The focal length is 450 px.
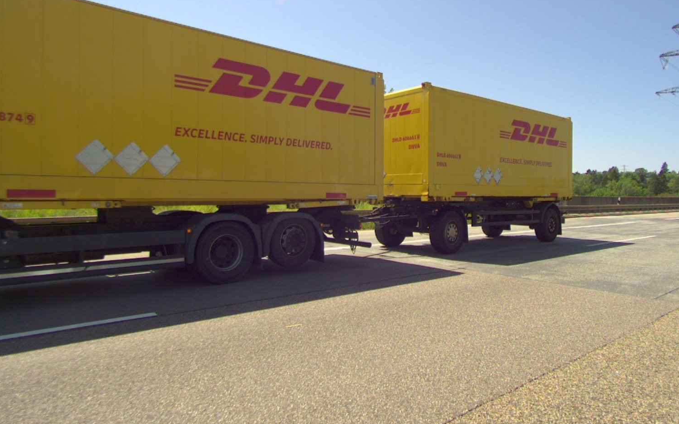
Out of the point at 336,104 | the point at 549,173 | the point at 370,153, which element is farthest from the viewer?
the point at 549,173

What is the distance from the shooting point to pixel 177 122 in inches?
273

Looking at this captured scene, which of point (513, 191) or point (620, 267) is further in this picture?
point (513, 191)

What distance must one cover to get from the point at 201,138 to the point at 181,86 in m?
0.80

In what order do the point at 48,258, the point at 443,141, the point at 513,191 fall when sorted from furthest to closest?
the point at 513,191 > the point at 443,141 > the point at 48,258

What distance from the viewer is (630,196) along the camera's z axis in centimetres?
3969

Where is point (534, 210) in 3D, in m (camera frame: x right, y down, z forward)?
(6.05, -0.05, 13.79)

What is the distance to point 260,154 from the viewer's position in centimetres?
783

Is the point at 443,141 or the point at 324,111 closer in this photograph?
the point at 324,111

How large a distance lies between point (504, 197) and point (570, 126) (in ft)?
11.5

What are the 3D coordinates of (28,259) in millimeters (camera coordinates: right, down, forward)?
(-4897, 721, 7352)

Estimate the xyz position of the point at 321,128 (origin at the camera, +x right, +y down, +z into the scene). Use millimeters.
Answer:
(-331, -1529, 8578)

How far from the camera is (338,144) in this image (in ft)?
29.0

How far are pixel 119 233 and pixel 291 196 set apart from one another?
2808 millimetres

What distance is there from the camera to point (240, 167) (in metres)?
7.59

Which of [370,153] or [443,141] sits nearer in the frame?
[370,153]

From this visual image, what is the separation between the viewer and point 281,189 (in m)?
8.10

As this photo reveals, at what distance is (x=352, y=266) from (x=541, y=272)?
365cm

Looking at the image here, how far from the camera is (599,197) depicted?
35.7 metres

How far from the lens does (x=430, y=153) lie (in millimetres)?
10595

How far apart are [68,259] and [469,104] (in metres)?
9.28

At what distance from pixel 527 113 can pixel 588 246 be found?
4.07 metres

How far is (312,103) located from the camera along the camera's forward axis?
842 centimetres
